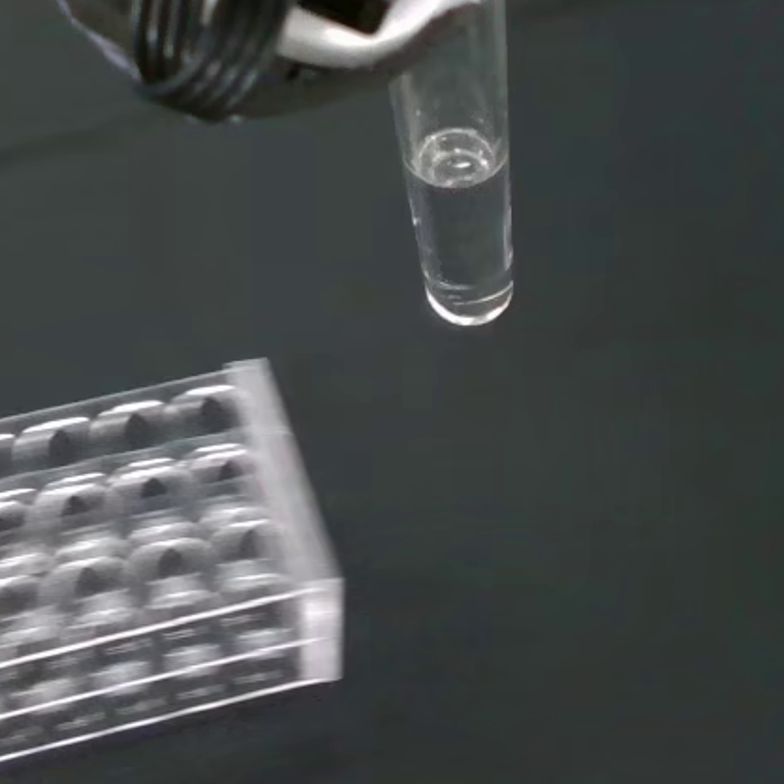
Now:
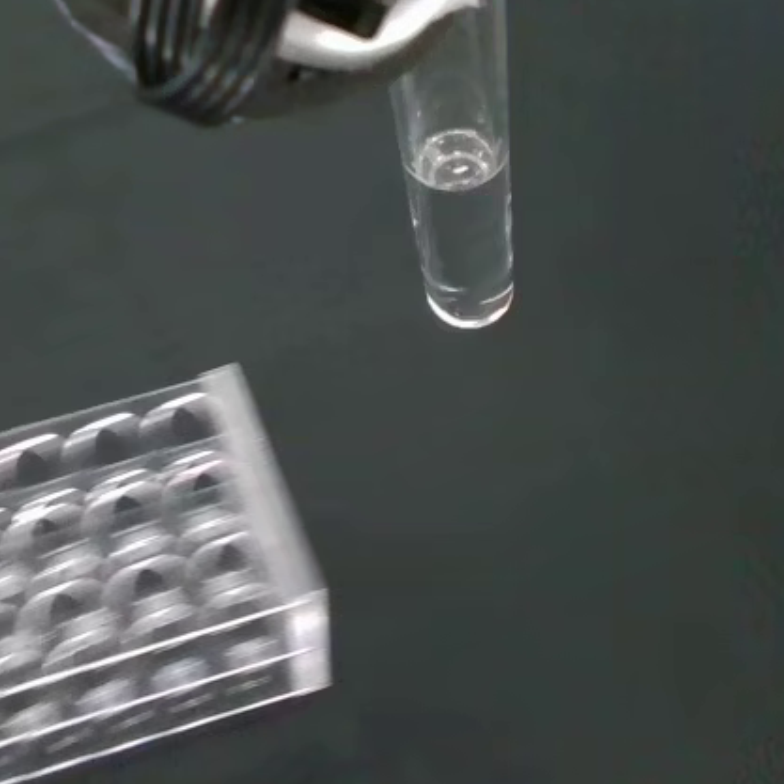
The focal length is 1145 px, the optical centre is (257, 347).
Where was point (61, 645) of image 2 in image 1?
[80, 619]
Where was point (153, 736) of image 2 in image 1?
[159, 717]
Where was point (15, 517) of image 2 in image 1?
[44, 495]
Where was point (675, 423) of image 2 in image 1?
[694, 439]
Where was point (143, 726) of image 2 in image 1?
[151, 710]
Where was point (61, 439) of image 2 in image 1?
[89, 421]
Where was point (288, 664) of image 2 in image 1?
[299, 653]
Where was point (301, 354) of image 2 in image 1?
[329, 352]
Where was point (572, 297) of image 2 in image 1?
[599, 310]
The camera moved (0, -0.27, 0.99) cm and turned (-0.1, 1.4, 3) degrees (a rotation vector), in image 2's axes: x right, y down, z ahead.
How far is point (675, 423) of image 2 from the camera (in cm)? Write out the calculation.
Same point in image 1: (694, 439)
Lens distortion: small
Without the rotation = (694, 439) rotated by (0.1, -1.4, -3) degrees = (666, 414)
Parallax in x = 666 − 675 = -9 px, too small to triangulate
Estimated depth ≈ 42.0 cm
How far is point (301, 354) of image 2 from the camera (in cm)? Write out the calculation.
Same point in image 1: (329, 352)
Lens distortion: small
Without the rotation = (329, 352) rotated by (0.1, -1.4, -3) degrees = (301, 347)
Parallax in y = 347 − 354 = -7 px, too small to triangulate
Estimated depth ≈ 44.5 cm
